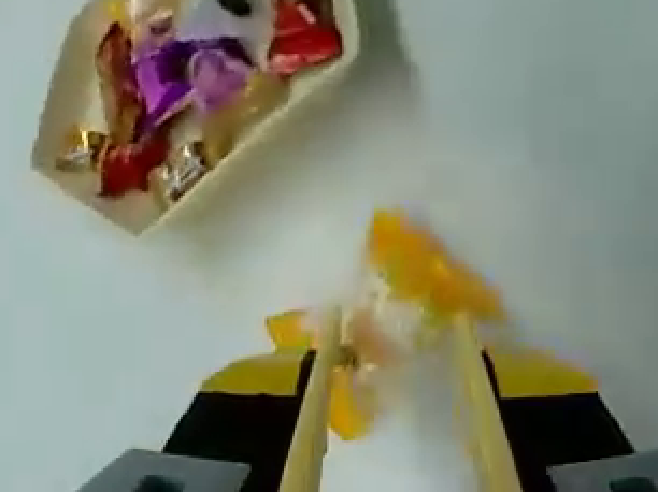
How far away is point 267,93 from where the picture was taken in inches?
7.71

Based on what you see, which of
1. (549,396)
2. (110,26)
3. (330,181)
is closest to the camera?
(549,396)

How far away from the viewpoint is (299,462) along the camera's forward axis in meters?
0.074

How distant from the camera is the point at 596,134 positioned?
0.154m

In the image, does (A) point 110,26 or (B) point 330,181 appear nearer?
(B) point 330,181

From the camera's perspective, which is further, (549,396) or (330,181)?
(330,181)

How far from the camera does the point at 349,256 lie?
0.587 feet

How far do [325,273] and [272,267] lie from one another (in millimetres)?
24

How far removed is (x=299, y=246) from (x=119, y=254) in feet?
0.343

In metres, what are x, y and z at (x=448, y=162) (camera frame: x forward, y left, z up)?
(0.174, -0.047, 0.033)

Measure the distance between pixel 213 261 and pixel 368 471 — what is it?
11.0 cm

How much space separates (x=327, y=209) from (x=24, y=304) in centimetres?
21.3

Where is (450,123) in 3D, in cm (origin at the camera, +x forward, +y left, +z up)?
(17.7, -5.0, 5.0)

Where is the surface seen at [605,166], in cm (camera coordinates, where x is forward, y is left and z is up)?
(15.0, -10.6, 2.7)

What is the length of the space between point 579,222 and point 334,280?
0.096 m

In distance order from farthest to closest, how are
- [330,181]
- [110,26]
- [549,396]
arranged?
[110,26] → [330,181] → [549,396]

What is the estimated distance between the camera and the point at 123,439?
0.648ft

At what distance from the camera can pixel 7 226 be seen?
0.271 m

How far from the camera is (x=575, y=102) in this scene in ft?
0.523

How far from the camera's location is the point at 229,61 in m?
0.196

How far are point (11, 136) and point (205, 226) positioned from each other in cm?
23.5

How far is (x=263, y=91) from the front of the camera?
195mm

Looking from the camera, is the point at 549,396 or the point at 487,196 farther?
the point at 487,196
